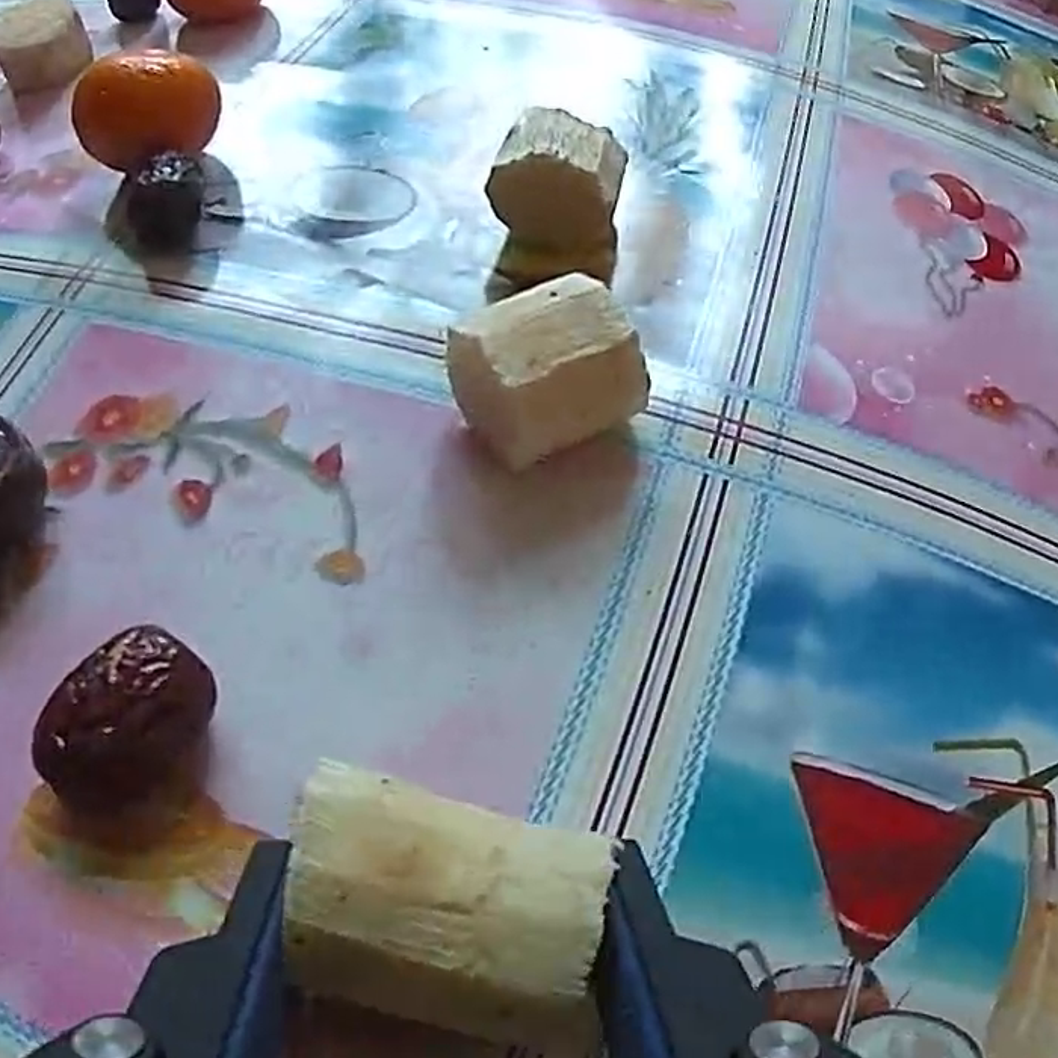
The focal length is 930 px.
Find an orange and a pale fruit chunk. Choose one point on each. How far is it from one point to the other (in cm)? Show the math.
Orange: at (135, 102), depth ≈ 18.0 cm
Pale fruit chunk: at (420, 907), depth ≈ 9.7 cm
Gap across the image ≈ 16.6 cm
Depth gap = 18.0 - 9.7 = 8.3 cm
Total distance = √(gap across the image² + depth gap²) = √(16.6² + 8.3²) = 18.6 cm
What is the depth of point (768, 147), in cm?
20.2
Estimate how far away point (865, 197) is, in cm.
19.3
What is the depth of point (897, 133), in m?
0.208
